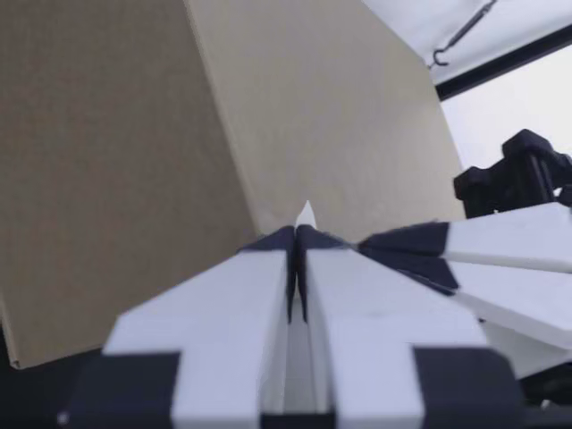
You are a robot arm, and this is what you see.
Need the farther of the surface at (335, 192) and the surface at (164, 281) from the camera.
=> The surface at (335, 192).
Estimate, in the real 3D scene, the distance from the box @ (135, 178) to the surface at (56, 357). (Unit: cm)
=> 7.1 centimetres.
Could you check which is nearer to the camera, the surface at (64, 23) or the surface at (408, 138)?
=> The surface at (64, 23).
